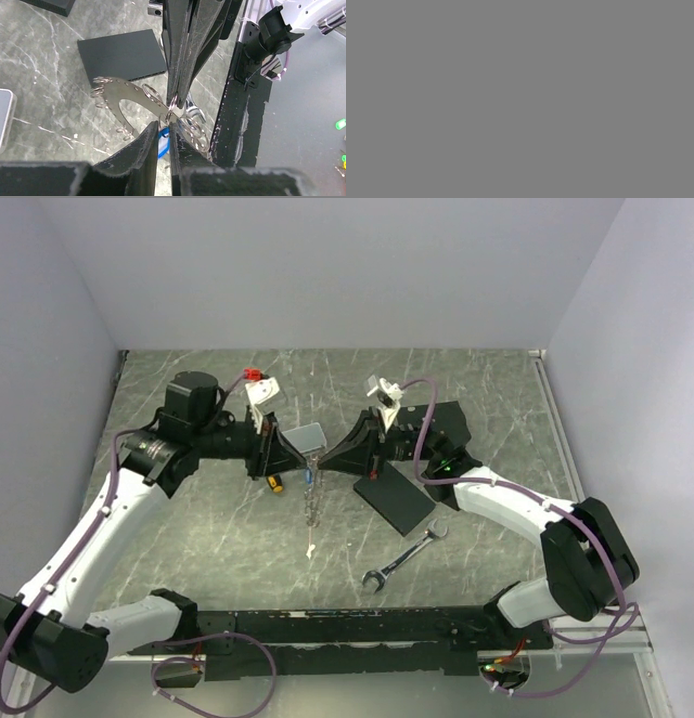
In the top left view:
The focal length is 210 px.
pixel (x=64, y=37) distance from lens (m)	0.43
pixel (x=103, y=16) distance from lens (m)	0.47
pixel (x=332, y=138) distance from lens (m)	0.59
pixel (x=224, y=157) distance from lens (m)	0.46
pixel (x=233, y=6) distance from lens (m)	0.17
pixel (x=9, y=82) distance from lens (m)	0.37
